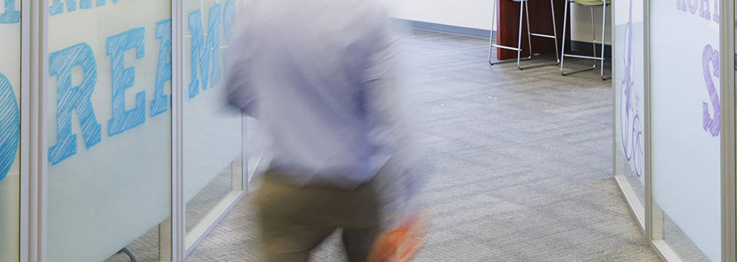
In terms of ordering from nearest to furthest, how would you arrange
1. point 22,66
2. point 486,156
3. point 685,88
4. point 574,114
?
point 22,66 → point 685,88 → point 486,156 → point 574,114

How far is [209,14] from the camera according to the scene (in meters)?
4.67

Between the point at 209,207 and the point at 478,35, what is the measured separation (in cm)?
715

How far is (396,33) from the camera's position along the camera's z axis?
2.37m

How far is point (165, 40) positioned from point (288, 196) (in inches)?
68.9

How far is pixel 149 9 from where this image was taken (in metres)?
3.84

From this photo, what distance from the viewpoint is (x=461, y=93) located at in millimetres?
8112

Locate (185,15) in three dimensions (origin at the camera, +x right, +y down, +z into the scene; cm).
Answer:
(-68, -44, 432)

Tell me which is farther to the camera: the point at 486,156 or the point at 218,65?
the point at 486,156

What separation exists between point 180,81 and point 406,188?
1.90 m

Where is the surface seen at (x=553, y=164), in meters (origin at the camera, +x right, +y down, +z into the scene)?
(0.95, 0.17, 5.70)

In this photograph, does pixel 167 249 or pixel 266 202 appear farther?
pixel 167 249

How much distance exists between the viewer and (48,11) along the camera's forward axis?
3100mm

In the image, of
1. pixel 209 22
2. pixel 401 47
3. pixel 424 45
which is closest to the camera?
pixel 401 47

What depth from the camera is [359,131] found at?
7.71 feet

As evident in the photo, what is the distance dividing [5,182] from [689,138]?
205 cm

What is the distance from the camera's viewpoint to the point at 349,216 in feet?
7.79

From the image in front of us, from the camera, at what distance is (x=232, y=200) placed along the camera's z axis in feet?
16.8

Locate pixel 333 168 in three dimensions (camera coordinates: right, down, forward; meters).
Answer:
(-0.07, 0.08, 2.35)

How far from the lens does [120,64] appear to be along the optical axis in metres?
3.62

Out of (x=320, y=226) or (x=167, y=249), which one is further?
(x=167, y=249)

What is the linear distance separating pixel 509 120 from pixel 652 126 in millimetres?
2907

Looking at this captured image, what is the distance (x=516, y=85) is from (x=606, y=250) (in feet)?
14.3
